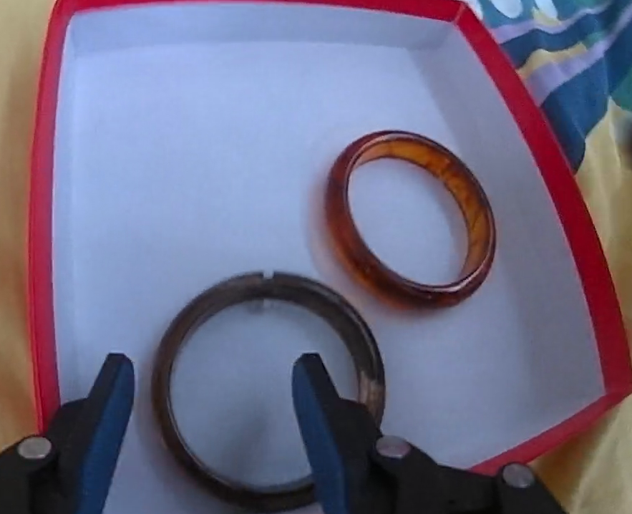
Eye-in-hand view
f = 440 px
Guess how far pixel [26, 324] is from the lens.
11.9cm
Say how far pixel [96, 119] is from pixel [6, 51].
7.1cm
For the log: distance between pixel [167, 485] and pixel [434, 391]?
9.6cm
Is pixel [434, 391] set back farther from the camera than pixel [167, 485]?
yes
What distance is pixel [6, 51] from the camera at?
15.5cm
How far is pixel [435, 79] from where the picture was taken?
22.0cm
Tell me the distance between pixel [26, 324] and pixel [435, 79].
22.3cm
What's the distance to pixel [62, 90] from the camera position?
14.0cm
